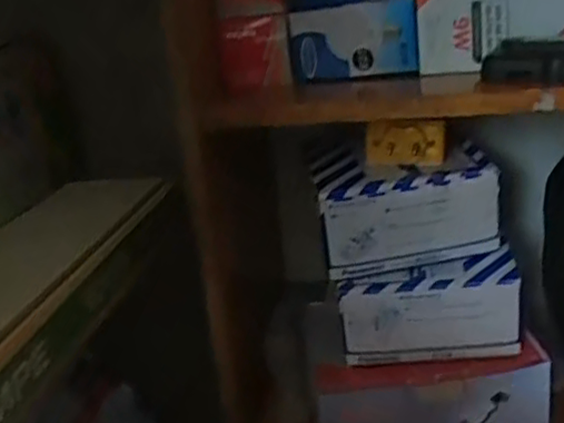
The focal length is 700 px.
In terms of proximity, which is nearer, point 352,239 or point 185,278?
point 352,239

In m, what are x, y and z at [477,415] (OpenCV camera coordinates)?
(0.151, 0.157, 0.533)

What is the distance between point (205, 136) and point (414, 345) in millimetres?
231

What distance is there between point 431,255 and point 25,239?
1.240ft

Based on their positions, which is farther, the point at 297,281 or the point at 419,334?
the point at 297,281

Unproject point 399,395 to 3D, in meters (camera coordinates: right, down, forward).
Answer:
(0.088, 0.137, 0.517)

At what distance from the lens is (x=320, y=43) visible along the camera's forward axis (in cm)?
56.4

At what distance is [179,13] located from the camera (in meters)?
0.53

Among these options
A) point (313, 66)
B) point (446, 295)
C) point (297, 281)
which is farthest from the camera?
point (297, 281)

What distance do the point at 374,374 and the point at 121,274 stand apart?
10.42 inches

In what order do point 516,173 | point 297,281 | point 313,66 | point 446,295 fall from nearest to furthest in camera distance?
point 446,295 < point 313,66 < point 516,173 < point 297,281

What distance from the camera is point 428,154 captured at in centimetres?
55.1

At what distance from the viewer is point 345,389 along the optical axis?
0.52 m

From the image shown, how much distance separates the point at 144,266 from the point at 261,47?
9.30 inches

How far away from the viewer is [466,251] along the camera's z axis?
54.4 cm

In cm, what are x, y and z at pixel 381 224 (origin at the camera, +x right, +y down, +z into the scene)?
(7.5, 1.0, 52.7)

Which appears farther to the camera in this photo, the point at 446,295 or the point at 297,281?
the point at 297,281

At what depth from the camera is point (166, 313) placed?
27.11 inches

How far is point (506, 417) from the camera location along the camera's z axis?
0.54 meters

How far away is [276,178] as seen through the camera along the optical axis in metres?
0.69

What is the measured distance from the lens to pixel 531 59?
48.1 cm

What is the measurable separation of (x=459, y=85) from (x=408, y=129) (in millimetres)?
63

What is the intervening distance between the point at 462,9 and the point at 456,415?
1.032 feet
